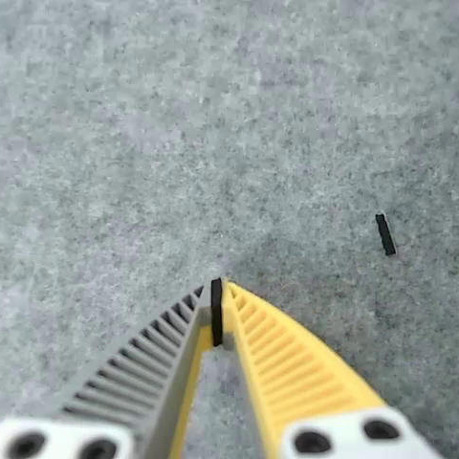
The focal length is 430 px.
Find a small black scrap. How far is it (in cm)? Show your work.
Pixel: (384, 234)
Opposite edges: (379, 212), (391, 254)
Span in the image = sqrt((391 - 379)^2 + (254 - 212)^2) = 44 px
Real span ≈ 1.3 cm
Depth = focal length * real span / span in the image = 430 * 1.3 / 44 = 12.7 cm
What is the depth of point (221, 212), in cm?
13.6
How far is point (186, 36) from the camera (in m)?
0.14
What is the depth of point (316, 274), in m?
0.13
